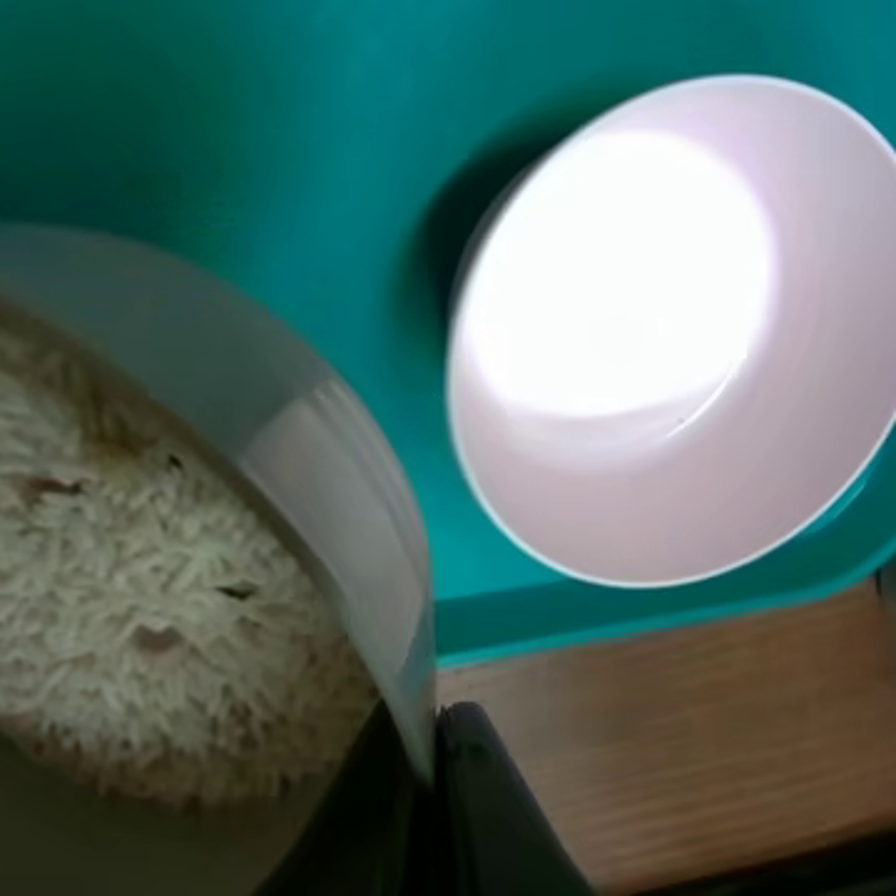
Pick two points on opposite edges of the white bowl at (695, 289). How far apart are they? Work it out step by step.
True span ≈ 11.7 cm
Opposite edges: (497, 522), (883, 137)
Apparent span = √((883 - 497)² + (522 - 137)²) = 545 px
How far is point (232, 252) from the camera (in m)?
0.194
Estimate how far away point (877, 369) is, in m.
0.201
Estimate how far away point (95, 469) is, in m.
0.109
